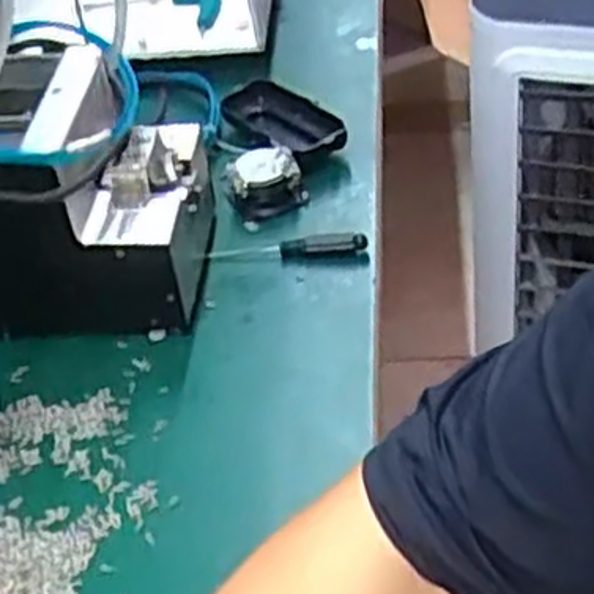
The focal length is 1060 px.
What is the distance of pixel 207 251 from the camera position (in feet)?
2.451

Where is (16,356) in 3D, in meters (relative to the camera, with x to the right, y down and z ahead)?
(-0.180, 0.037, 0.701)

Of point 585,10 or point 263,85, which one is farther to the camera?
point 263,85

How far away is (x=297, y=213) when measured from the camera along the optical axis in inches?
30.17

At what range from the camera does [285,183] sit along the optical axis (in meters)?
0.763

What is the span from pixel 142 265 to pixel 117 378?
7.4 cm

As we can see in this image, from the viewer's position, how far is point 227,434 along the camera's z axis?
25.20 inches

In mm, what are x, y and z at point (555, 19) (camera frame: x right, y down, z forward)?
(189, -203, 752)

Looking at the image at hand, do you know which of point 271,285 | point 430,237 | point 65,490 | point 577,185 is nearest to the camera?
point 65,490

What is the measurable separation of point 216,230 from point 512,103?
0.823 ft

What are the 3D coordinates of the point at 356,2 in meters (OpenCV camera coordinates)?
(0.055, -0.275, 0.969)

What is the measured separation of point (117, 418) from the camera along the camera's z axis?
65.2 cm

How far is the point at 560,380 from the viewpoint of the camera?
375mm

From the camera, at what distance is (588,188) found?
852mm

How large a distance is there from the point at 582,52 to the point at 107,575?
1.581ft

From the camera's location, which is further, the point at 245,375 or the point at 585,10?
the point at 585,10

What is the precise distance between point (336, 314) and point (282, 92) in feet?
0.821

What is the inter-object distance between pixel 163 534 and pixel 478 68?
427 mm

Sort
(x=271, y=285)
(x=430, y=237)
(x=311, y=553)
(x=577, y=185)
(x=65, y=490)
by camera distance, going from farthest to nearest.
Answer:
(x=430, y=237) → (x=577, y=185) → (x=271, y=285) → (x=65, y=490) → (x=311, y=553)

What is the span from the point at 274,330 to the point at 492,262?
1.057 ft

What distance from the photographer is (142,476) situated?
621mm

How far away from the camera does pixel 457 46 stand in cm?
167.8

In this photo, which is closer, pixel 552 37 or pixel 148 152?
pixel 148 152
